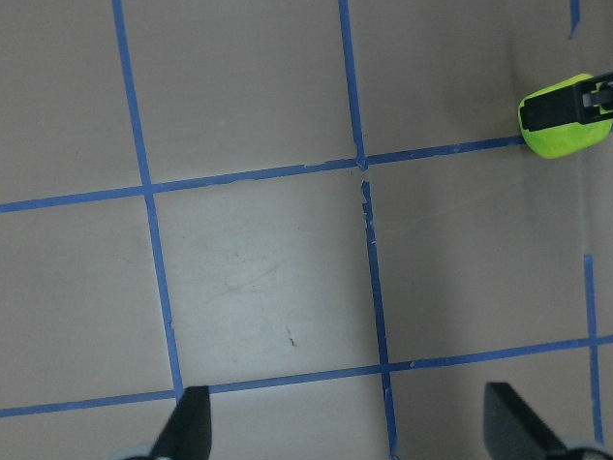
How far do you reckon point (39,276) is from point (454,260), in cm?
46.8 centimeters or so.
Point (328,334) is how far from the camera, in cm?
Point (328,334) sits about 51.1 centimeters away.
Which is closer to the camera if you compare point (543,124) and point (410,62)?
That would be point (543,124).
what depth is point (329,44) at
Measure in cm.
Estimated at 47.8 centimeters.
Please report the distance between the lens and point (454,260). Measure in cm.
50.0 centimeters from the camera.
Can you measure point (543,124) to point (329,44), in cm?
I'd say 23.0 centimeters.
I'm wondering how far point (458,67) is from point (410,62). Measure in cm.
My estimate is 5.2 centimeters.
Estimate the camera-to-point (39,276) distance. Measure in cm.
50.8 centimeters, roughly.
